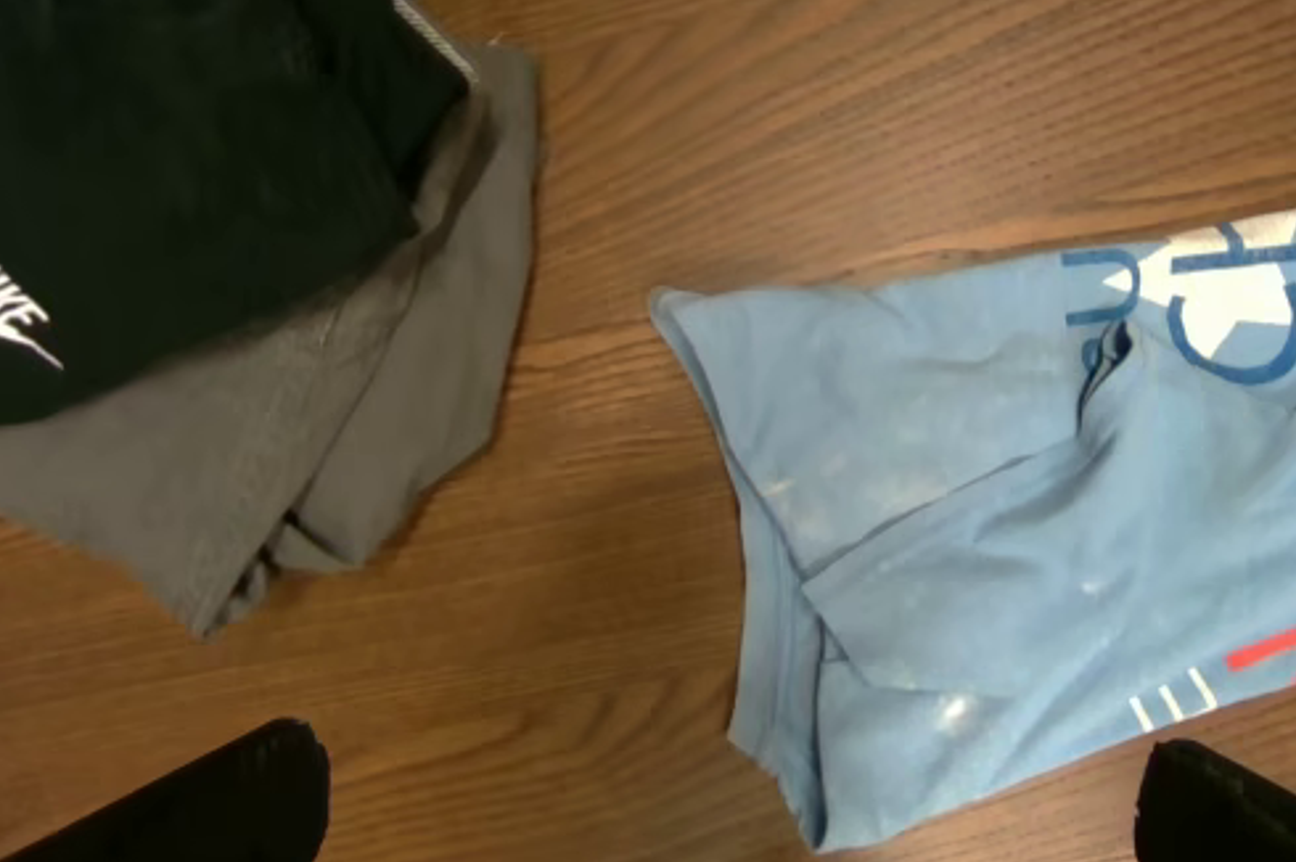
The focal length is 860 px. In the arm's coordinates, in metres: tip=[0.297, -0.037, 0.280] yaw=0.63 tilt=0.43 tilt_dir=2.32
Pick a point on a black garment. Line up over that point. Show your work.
Black garment: pixel (162, 138)
Spot straight below the gripper: (771, 524)
Error right in the image ≈ -0.180 m
Error up in the image ≈ 0.125 m
Image right, in the arm's axes = (cos(yaw), sin(yaw)) = (cos(0.63), sin(0.63)) = (0.808, 0.589)
Image up, in the arm's axes = (-sin(yaw), cos(yaw)) = (-0.589, 0.808)
Move = error right * image right + error up * image up = -0.180 * (0.808, 0.589) + 0.125 * (-0.589, 0.808) = (-0.219, -0.005) m
Target = tip + move = (0.297, -0.037) + (-0.219, -0.005) = (0.078, -0.042) m
Distance to move = sqrt((-0.219)^2 + (-0.005)^2) = 0.219 m
Lined up already (within 0.02 m)? 0.219 >= 0.02, so no
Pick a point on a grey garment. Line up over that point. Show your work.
Grey garment: pixel (249, 464)
Spot straight below the gripper: (771, 524)
Error right in the image ≈ -0.186 m
Error up in the image ≈ 0.027 m
Image right, in the arm's axes = (cos(yaw), sin(yaw)) = (cos(0.63), sin(0.63)) = (0.808, 0.589)
Image up, in the arm's axes = (-sin(yaw), cos(yaw)) = (-0.589, 0.808)
Move = error right * image right + error up * image up = -0.186 * (0.808, 0.589) + 0.027 * (-0.589, 0.808) = (-0.166, -0.088) m
Target = tip + move = (0.297, -0.037) + (-0.166, -0.088) = (0.131, -0.125) m
Distance to move = sqrt((-0.166)^2 + (-0.088)^2) = 0.188 m
Lined up already (within 0.02 m)? 0.188 >= 0.02, so no
